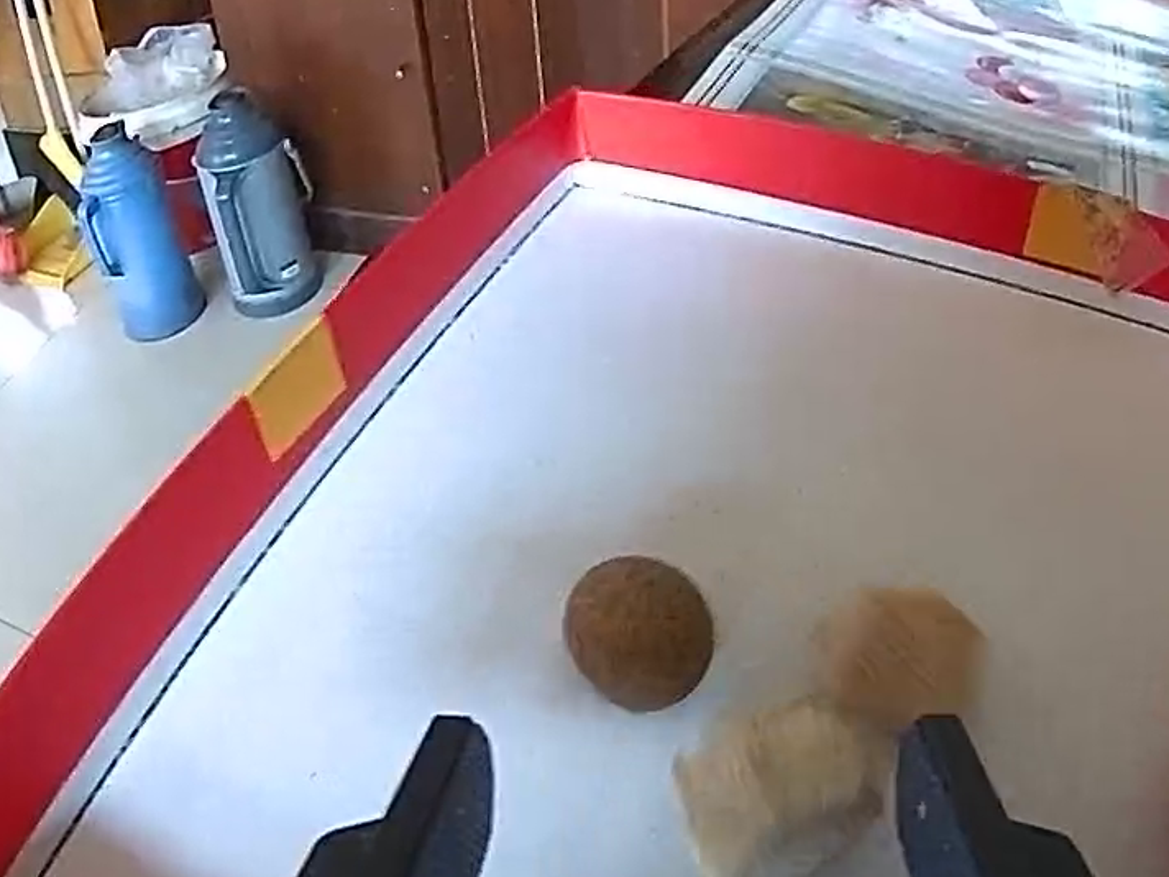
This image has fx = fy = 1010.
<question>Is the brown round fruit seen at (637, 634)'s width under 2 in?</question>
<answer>Yep</answer>
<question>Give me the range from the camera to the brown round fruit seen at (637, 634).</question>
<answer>0.145 m</answer>
